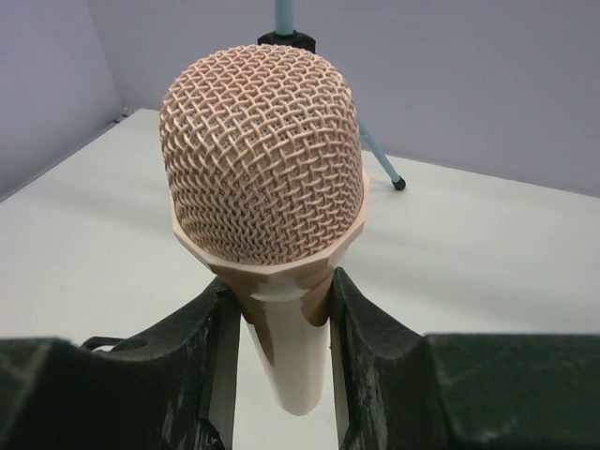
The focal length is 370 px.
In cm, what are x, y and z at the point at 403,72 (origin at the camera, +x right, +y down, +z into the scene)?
(16.9, -25.8, 61.2)

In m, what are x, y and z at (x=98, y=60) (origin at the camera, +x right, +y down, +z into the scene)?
(-0.437, -0.357, 0.780)

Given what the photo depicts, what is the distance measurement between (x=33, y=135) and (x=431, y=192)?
29.00 inches

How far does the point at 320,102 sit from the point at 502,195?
0.637 meters

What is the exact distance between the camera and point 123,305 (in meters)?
0.458

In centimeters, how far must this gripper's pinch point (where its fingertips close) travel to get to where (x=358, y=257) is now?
37.8

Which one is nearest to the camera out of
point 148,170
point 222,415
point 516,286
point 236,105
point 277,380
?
point 236,105

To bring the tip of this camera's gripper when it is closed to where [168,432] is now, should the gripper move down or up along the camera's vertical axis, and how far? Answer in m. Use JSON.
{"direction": "down", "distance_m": 0.017}

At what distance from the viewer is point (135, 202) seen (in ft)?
1.974

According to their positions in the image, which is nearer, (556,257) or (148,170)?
(556,257)

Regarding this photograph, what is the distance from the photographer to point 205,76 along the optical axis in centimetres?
7.8

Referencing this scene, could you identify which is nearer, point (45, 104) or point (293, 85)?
point (293, 85)

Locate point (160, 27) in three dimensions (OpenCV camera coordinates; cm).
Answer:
(-27.9, -39.1, 71.5)

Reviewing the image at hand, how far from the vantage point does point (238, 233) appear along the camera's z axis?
3.24 inches

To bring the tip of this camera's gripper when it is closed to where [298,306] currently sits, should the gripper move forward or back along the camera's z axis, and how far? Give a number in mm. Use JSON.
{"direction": "back", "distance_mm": 34}

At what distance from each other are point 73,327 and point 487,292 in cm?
51.5

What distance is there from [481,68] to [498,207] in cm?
22.0

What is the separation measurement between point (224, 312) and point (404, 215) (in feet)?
1.680

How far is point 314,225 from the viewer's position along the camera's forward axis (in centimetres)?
8.4

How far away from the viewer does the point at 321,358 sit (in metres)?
0.162

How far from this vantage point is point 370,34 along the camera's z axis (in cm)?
59.2

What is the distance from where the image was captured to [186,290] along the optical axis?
47.5 centimetres

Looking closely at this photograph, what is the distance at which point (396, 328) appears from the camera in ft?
0.277

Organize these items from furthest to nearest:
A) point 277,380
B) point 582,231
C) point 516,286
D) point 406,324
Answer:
point 582,231 > point 516,286 > point 406,324 > point 277,380

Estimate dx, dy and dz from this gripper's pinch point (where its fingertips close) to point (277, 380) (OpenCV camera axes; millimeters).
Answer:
(-6, 51, 20)

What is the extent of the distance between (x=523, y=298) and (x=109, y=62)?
2.996ft

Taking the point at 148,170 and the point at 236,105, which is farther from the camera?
the point at 148,170
